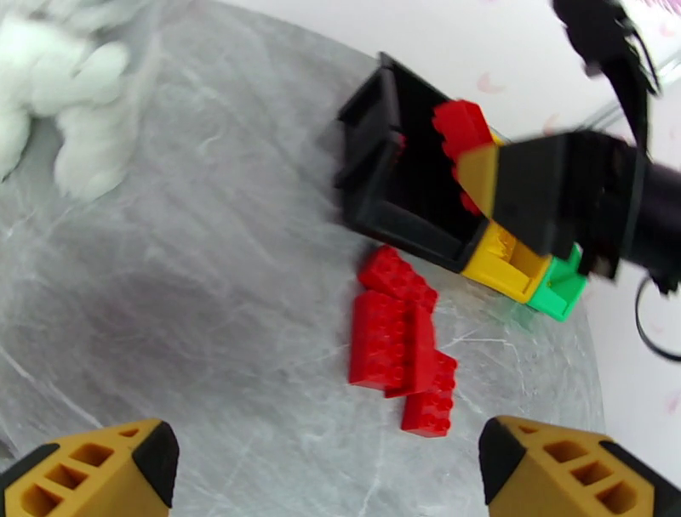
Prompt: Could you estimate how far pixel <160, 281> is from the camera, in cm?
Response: Roughly 18.8 cm from the viewpoint.

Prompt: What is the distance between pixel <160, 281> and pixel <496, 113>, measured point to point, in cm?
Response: Straight line: 65.1 cm.

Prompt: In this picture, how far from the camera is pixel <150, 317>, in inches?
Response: Somewhere near 7.0 in.

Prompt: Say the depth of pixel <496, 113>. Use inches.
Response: Approximately 23.0 in.

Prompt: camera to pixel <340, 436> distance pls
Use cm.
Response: I'd say 21.0 cm.

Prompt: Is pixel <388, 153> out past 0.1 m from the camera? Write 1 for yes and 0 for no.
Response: 1

